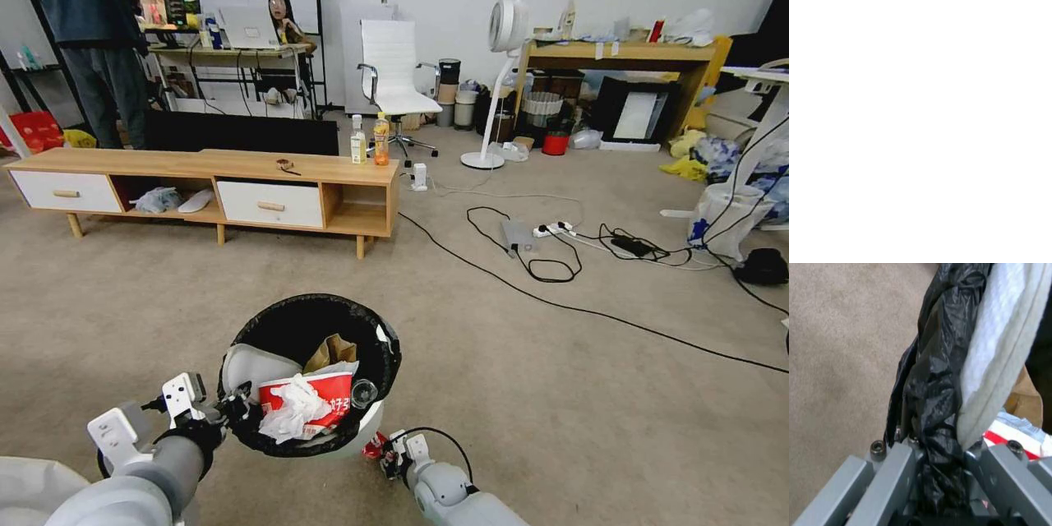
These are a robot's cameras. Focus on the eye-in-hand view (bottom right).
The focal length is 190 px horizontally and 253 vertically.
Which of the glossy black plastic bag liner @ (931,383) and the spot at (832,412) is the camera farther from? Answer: spot at (832,412)
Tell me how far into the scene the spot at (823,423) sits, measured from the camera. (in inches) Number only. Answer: 19.8
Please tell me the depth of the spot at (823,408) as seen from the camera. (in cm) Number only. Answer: 51.8
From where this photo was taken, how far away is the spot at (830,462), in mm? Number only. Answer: 478
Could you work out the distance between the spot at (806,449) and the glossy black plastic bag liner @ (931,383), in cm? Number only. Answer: 47.7
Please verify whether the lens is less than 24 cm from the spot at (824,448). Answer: No
